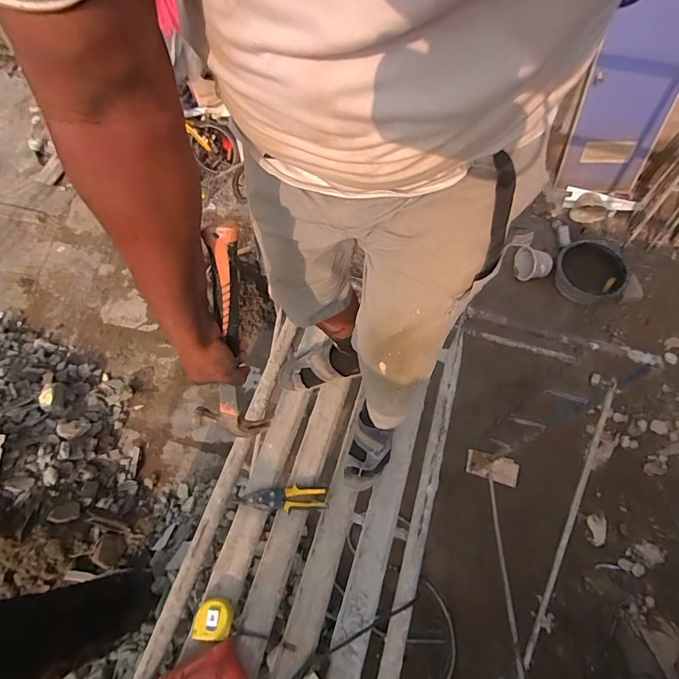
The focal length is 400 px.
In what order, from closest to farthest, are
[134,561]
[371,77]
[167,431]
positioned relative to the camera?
[371,77]
[134,561]
[167,431]

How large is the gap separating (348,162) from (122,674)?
2.503 meters

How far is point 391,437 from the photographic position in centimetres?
97.3

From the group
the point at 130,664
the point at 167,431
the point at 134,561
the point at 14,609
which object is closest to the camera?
the point at 14,609

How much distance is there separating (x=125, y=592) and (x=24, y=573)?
2.107 ft

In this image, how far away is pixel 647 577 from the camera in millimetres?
2143

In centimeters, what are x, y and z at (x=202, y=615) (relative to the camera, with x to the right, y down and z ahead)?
(-28.5, 57.6, 83.0)

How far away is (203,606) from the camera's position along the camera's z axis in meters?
0.845

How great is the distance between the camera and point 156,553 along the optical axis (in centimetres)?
227.0

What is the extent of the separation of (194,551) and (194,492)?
178.6cm

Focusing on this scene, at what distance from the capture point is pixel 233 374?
1.680 ft

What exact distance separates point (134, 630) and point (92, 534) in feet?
2.218

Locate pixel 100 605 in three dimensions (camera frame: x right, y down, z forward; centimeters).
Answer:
(-109.2, 121.7, 182.0)

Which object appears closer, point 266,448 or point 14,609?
point 266,448

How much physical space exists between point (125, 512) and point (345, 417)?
2.079 meters

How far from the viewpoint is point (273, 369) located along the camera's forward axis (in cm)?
111.8

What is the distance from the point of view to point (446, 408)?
1051 mm

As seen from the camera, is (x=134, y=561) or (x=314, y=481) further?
(x=134, y=561)

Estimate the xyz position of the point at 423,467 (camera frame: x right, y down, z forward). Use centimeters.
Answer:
(21.0, 32.1, 99.8)

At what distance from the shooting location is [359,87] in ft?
0.826

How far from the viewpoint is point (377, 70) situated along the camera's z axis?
241 millimetres

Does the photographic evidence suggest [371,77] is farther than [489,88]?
Yes

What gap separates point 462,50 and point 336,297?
1.818ft
